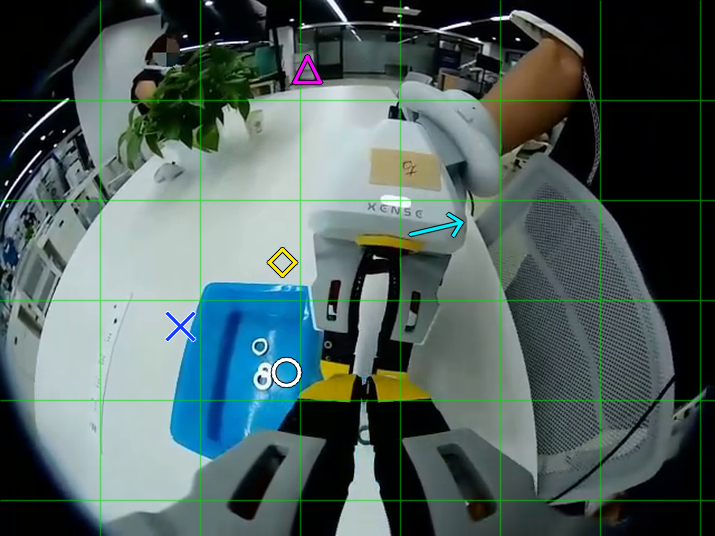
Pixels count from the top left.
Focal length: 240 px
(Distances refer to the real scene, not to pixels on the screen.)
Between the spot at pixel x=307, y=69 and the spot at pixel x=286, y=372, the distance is 665.9 centimeters.
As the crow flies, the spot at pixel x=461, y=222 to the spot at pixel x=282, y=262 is 25.5 centimeters.
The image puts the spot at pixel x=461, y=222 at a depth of 8.1 centimeters.
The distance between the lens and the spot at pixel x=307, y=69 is 423.8 centimeters.
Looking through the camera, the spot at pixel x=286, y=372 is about 20.7 centimeters away.
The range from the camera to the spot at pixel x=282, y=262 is 29.3 centimeters.
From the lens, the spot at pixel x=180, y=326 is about 22.8 centimeters away.
